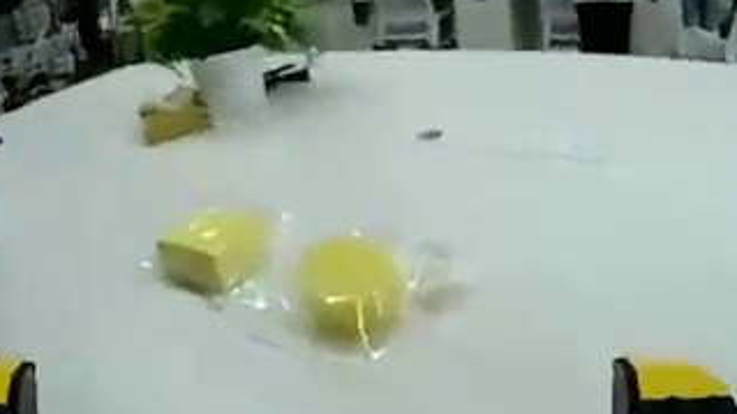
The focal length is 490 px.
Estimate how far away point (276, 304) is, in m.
0.395
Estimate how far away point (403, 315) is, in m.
0.356
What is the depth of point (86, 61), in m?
5.155
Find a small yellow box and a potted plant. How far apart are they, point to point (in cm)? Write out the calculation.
Small yellow box: pixel (209, 255), depth ≈ 41.0 cm
Potted plant: pixel (209, 17), depth ≈ 85.5 cm
Difference across the image ≈ 35.5 cm
Depth difference = 85.5 − 41.0 = 44.5 cm
Total distance = √(difference across the image² + depth difference²) = √(35.5² + 44.5²) = 56.9 cm
